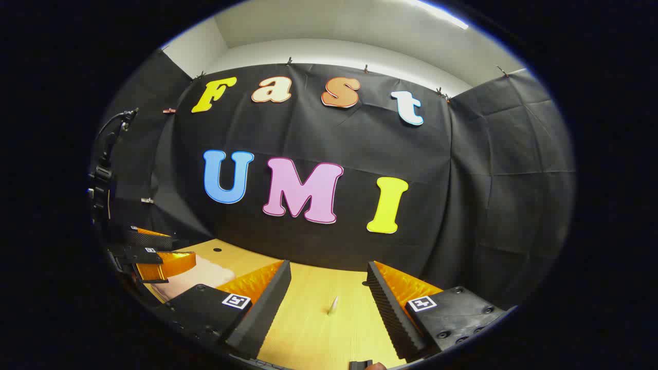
depth reading for the surface at [291, 106] (cm) = 71.4
camera depth of the tube at [332, 304] (cm) = 40.1
straight-line distance the surface at [208, 152] to the tube at [332, 304] (cm) = 98.8
the surface at [395, 193] observed depth (cm) = 73.1
closer to camera (the surface at [208, 152] vs the surface at [208, 228]) = surface at [208, 152]
camera-to-surface at [364, 68] distance (cm) = 77.8
the surface at [358, 267] z-depth (cm) = 77.4
